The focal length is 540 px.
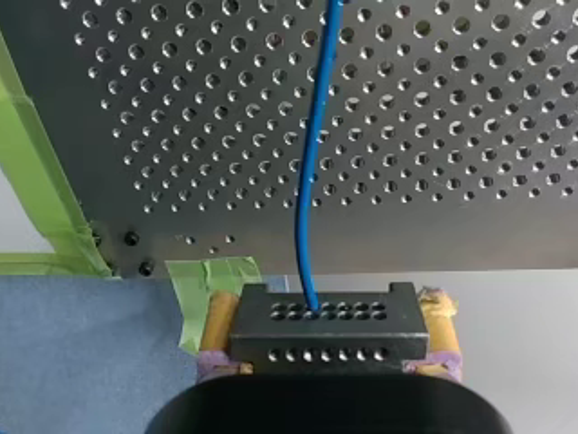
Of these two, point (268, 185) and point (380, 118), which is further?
point (268, 185)

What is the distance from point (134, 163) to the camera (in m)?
0.365

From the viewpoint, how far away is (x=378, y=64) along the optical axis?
302 mm

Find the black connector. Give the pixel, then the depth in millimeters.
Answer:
(331,326), 109 millimeters

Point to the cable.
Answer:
(307,163)

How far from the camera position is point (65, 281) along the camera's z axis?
460mm

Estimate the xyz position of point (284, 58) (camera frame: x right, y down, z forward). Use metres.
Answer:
(-0.002, -0.088, 0.306)

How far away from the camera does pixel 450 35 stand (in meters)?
0.286

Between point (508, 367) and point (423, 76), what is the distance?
11.17 inches

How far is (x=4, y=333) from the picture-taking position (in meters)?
0.498

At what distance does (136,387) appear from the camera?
0.519 meters

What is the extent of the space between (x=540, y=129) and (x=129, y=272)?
0.304 metres

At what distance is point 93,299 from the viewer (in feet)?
1.545

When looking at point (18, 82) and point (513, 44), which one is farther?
point (18, 82)

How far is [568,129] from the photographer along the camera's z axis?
309 millimetres

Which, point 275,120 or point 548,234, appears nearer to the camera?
point 275,120

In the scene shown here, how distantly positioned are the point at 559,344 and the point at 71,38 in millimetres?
413

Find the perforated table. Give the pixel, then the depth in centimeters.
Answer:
(501, 136), 31.8 centimeters

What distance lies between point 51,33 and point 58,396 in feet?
1.175

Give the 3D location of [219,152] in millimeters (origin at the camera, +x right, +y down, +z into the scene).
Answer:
(-44, -41, 353)
